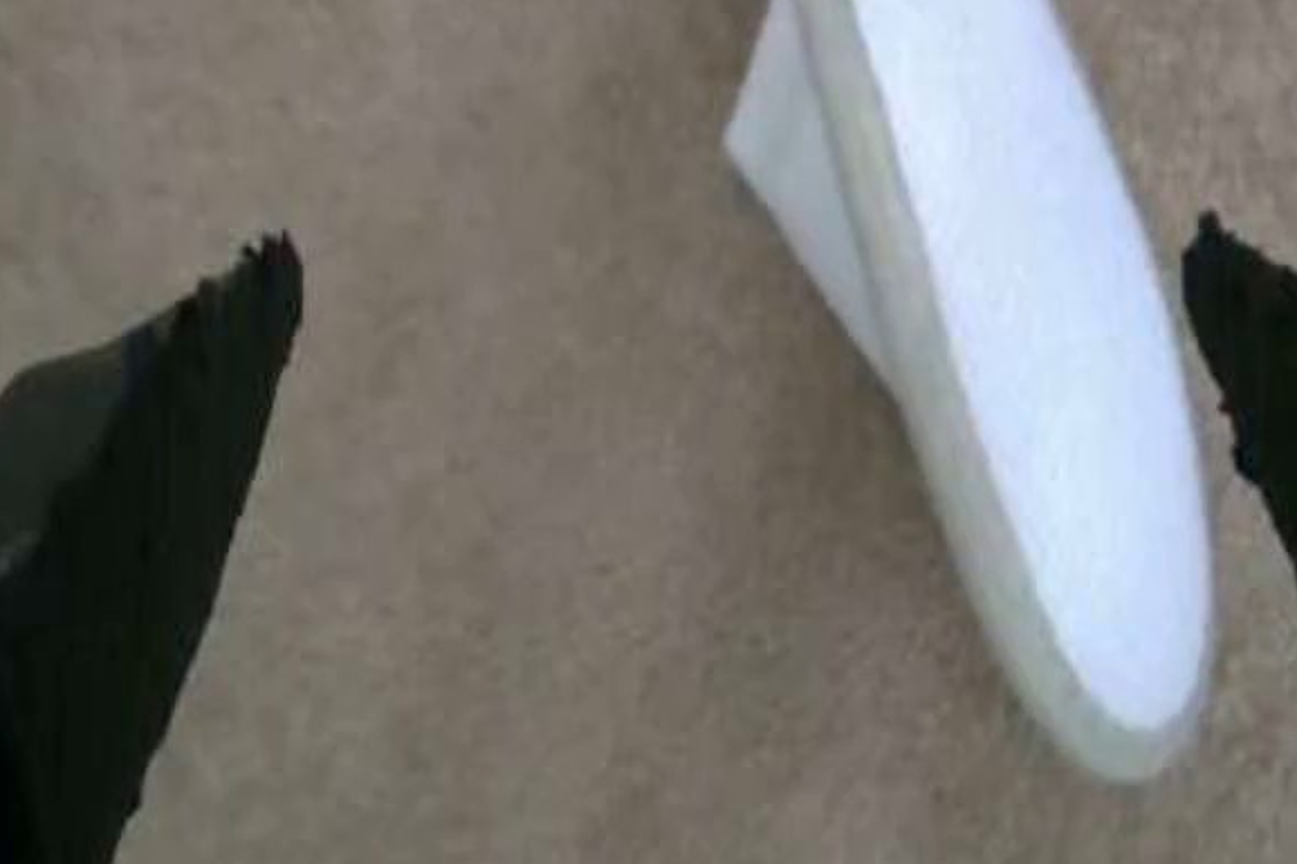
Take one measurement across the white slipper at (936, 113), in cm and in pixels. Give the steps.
Real span ≈ 7.6 cm
Endpoints: (755, 187), (1073, 58)
Apparent span = sqrt((1073 - 755)^2 + (187 - 58)^2) = 343 px
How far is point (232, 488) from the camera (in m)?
0.106
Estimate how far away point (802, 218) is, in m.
0.250
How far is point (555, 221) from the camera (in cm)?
26.2
